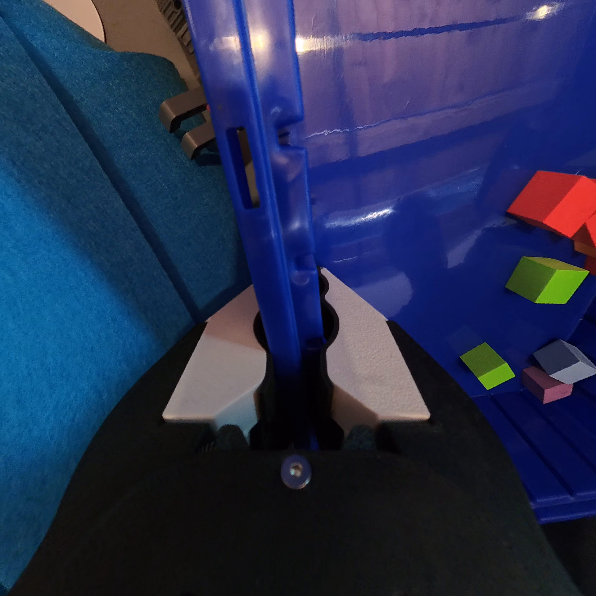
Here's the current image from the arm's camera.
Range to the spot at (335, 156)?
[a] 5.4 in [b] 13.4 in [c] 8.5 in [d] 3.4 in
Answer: a
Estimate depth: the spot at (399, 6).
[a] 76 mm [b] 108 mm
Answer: b
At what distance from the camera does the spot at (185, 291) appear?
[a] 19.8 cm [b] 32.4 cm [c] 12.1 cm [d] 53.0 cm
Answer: c
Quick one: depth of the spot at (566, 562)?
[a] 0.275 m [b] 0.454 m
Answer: a
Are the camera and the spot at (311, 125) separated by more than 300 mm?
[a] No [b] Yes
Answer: a
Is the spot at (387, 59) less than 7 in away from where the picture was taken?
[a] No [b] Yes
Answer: b
